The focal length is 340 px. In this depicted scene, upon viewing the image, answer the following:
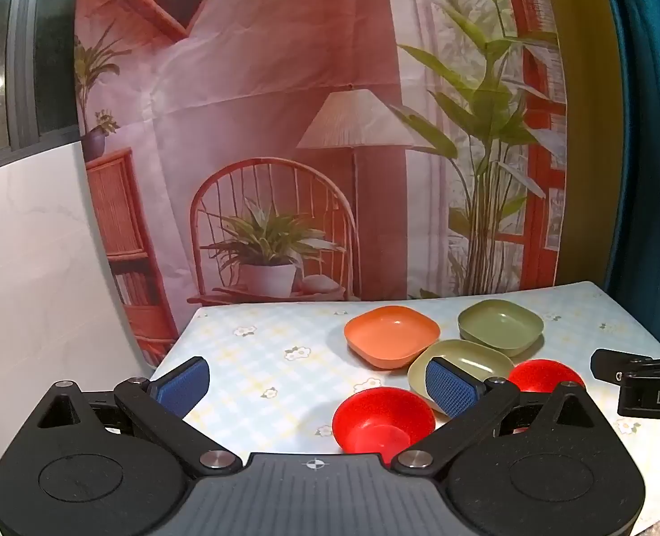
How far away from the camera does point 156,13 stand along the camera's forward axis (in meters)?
0.499

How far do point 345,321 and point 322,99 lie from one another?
1.388ft

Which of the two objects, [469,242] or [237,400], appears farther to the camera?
[469,242]

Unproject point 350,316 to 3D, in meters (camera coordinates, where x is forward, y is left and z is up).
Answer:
(0.623, -0.038, -0.090)

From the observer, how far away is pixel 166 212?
2.332 ft

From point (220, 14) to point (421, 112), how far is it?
0.456 meters

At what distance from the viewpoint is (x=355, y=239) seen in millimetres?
701

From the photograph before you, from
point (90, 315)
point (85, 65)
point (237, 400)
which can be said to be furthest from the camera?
point (90, 315)

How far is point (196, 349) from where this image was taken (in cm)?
55.0

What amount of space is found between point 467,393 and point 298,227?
0.624m

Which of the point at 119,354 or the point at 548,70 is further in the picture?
the point at 119,354

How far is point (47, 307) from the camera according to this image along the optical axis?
27.52 inches

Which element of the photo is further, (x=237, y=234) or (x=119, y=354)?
(x=119, y=354)

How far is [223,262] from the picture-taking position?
0.757 m

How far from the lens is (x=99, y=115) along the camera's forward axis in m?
0.612

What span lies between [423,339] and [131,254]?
28.82 inches

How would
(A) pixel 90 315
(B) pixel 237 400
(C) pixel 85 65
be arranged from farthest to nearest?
(A) pixel 90 315 > (C) pixel 85 65 > (B) pixel 237 400

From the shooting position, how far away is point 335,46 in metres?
0.529

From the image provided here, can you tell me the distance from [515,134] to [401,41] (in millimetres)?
285

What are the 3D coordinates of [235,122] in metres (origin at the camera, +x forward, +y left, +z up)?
(0.613, 0.189, 0.297)

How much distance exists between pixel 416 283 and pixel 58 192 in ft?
3.276

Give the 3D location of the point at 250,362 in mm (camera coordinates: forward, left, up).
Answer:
(514, 127, -152)

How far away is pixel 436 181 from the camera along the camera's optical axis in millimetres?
625
